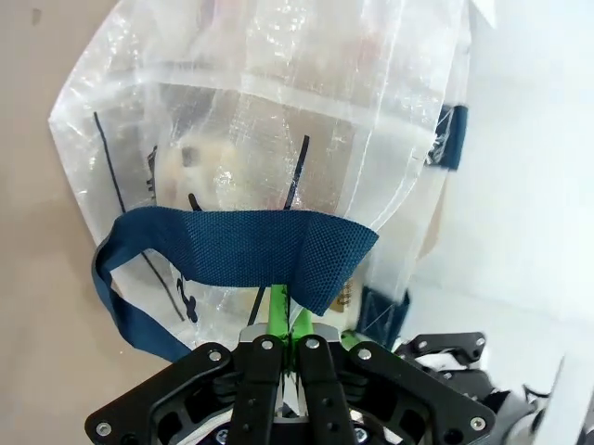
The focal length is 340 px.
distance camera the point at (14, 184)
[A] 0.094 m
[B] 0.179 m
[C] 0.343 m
B
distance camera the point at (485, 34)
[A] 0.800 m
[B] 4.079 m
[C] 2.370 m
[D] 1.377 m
A
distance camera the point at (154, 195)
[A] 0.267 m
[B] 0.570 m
A
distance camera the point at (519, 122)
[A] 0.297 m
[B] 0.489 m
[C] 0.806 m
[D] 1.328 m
C
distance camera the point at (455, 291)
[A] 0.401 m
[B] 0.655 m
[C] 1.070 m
C
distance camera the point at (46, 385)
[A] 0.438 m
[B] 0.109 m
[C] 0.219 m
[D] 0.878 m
C
